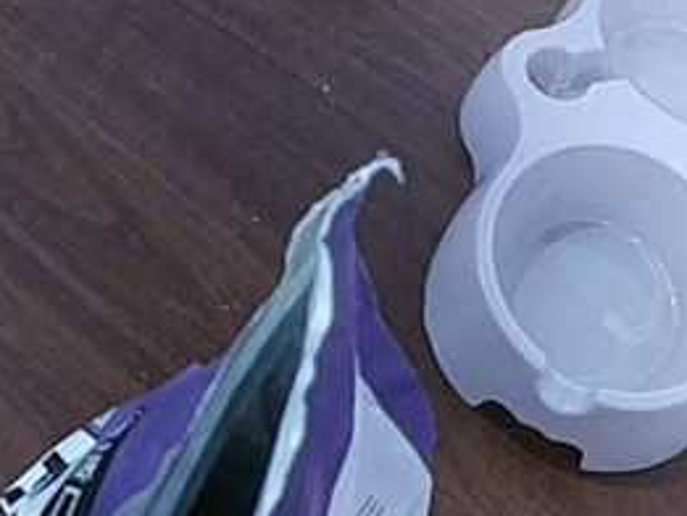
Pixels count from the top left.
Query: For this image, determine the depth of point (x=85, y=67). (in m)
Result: Point (x=85, y=67) has a depth from the camera of 0.49 m.
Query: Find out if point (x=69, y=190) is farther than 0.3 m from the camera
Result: Yes
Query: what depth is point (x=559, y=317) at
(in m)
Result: The image puts point (x=559, y=317) at a depth of 0.43 m.
